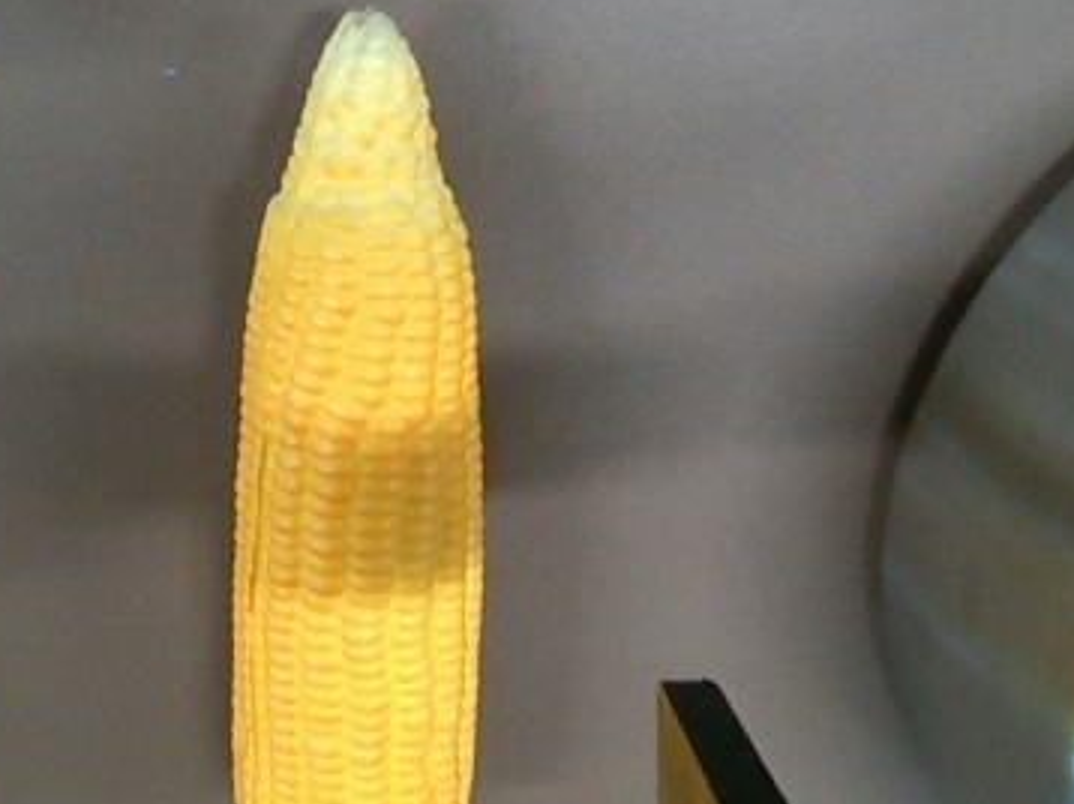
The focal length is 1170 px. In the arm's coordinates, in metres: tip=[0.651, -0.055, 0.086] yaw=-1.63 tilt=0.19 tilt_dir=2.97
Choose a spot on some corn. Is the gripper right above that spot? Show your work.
Corn: at (361, 457)
Where the gripper would land: (338, 540)
Gap right in the picture ≈ 0.004 m
Gap up in the picture ≈ 0.015 m
Picture right, in the arm's axes = (cos(yaw), sin(yaw)) = (cos(-1.63), sin(-1.63)) = (-0.059, -0.998)
Picture up, in the arm's axes = (-sin(yaw), cos(yaw)) = (0.998, -0.059)
Move = gap right × picture right + gap up × picture up = 0.004 × (-0.059, -0.998) + 0.015 × (0.998, -0.059) = (0.015, -0.005) m
Target = tip + move = (0.651, -0.055) + (0.015, -0.005) = (0.666, -0.060) m
Distance to move = √(0.015² + (-0.005)²) = 0.016 m
Lined up (within 0.02 m)? 0.016 < 0.02, so yes
